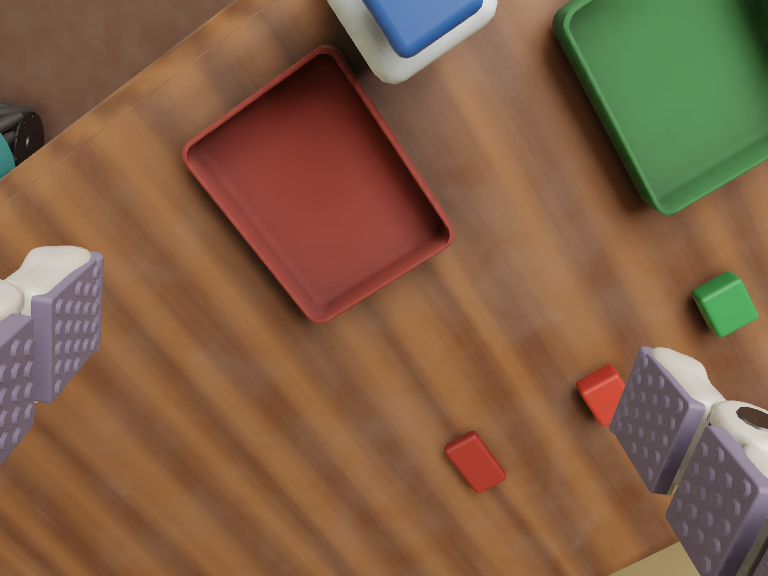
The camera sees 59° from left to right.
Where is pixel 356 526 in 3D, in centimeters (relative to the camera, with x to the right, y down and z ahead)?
(-2.2, 19.2, 54.5)

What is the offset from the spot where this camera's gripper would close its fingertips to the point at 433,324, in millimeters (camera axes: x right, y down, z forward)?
(37, 13, 325)

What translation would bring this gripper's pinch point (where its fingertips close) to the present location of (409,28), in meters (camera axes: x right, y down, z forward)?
(0.011, -0.099, 0.075)

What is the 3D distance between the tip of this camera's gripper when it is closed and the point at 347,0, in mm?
177

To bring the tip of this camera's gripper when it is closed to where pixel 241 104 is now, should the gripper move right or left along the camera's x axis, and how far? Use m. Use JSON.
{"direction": "left", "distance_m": 0.078}

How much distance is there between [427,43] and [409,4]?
1.4cm

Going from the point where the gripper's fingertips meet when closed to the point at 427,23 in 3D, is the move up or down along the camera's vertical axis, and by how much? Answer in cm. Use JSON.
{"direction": "up", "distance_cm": 10.0}

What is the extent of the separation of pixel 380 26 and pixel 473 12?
0.103 feet

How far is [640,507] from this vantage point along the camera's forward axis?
0.545 meters

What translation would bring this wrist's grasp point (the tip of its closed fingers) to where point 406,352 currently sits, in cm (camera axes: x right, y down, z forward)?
(1.8, 3.4, 33.4)

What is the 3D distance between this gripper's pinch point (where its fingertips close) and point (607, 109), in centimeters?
29.6

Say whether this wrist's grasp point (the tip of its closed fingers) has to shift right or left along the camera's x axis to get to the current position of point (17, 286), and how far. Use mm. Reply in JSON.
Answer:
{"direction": "left", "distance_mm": 62}

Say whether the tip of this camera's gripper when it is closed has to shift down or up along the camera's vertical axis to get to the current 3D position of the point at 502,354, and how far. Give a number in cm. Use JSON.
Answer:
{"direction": "down", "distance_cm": 3.5}

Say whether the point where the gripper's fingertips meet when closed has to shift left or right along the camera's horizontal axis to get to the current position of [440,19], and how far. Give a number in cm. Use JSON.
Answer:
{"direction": "right", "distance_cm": 2.1}

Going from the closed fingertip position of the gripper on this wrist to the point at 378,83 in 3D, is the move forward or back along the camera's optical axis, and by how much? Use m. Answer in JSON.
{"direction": "forward", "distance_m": 0.260}

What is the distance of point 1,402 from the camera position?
10.4cm

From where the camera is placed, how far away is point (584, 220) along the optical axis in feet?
1.466

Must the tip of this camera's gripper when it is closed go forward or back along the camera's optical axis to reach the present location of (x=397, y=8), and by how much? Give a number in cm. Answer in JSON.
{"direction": "forward", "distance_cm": 7.3}

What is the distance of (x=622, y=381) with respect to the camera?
1.568 feet

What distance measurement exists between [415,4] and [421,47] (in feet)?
0.045
